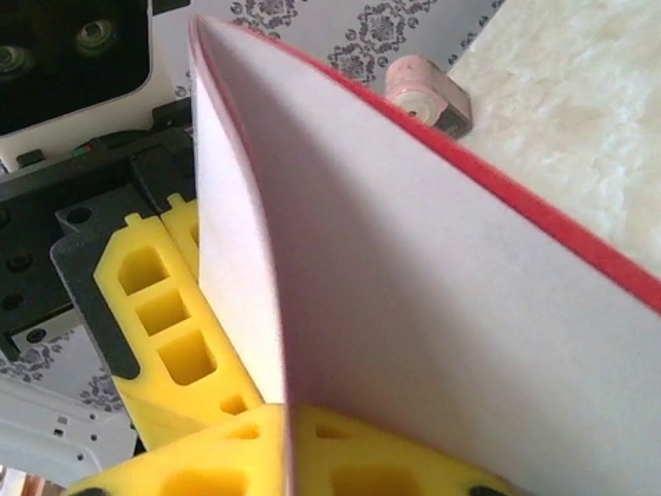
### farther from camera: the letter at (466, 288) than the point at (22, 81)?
No

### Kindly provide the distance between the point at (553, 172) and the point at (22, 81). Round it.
42 cm

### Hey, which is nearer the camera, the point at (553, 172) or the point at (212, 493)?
The point at (212, 493)

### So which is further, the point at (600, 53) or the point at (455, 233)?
The point at (600, 53)

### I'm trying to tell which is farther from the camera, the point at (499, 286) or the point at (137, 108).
The point at (137, 108)

